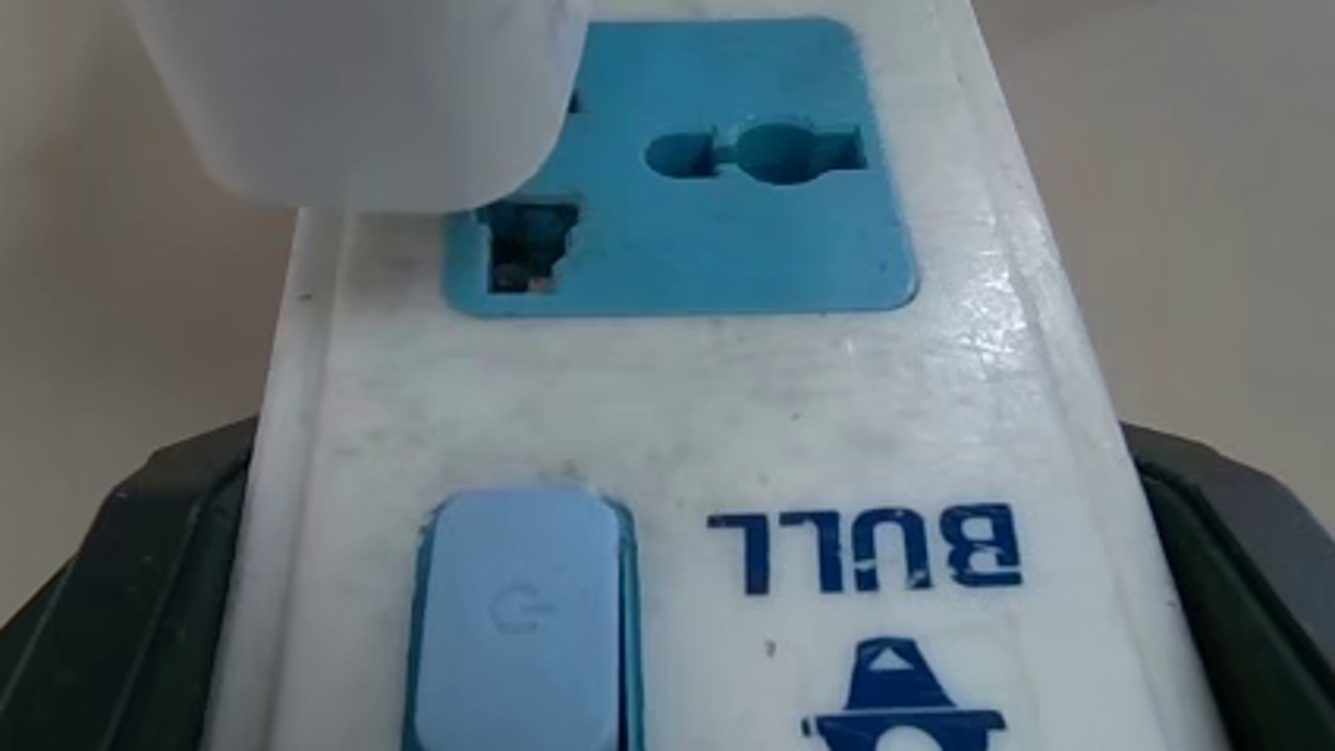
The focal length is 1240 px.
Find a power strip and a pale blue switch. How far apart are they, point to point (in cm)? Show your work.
Power strip: pixel (884, 501), depth ≈ 7.2 cm
Pale blue switch: pixel (519, 696), depth ≈ 6.3 cm
Gap across the image ≈ 2.3 cm
Depth gap = 7.2 − 6.3 = 0.9 cm
Distance = √(gap across the image² + depth gap²) = √(2.3² + 0.9²) = 2.5 cm
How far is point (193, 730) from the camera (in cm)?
6.6
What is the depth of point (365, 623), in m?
0.068
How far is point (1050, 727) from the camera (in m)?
0.064
